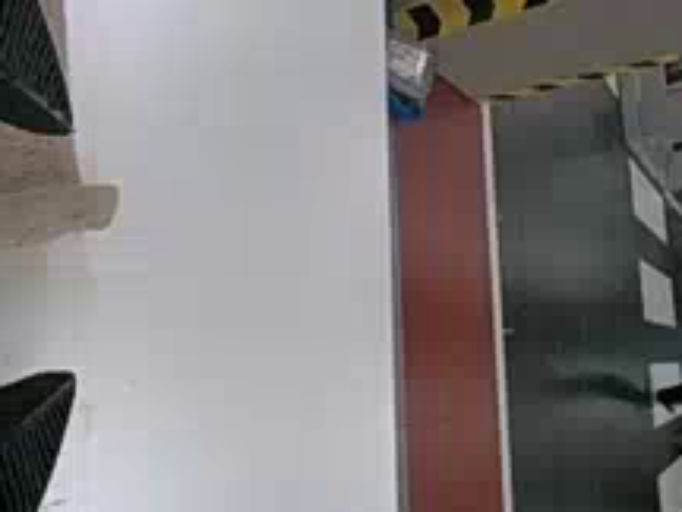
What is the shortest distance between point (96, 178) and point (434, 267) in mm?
2317

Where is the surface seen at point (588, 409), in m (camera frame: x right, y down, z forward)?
(1.515, 0.939, 4.242)

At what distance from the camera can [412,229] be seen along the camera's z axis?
244.3cm

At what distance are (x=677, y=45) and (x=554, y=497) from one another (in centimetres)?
222.7

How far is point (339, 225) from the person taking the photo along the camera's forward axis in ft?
1.491

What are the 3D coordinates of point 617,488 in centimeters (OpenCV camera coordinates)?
(183.9, 155.0, 461.7)

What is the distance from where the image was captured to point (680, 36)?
2.415m

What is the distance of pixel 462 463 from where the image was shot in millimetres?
2607

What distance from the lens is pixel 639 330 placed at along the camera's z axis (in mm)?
5867

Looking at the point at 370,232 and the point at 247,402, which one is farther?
the point at 370,232

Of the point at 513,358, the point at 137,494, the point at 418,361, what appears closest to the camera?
the point at 137,494

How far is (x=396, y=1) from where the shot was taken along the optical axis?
2355 mm

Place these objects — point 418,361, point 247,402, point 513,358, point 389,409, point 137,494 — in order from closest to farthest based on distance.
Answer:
point 137,494, point 247,402, point 389,409, point 418,361, point 513,358

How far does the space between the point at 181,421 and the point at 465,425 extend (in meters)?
2.478

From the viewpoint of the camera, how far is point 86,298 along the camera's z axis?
28.7 cm

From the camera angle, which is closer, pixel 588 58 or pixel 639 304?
pixel 588 58

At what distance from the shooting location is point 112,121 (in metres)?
0.308

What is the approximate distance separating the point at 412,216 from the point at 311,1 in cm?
201.2

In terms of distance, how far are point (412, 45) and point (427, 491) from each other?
58.38 inches

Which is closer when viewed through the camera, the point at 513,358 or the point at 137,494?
the point at 137,494

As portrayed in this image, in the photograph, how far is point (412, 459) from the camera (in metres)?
2.261

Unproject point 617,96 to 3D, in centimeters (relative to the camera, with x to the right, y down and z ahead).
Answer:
(249.7, -144.6, 624.8)

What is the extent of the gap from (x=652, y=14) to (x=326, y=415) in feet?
7.522
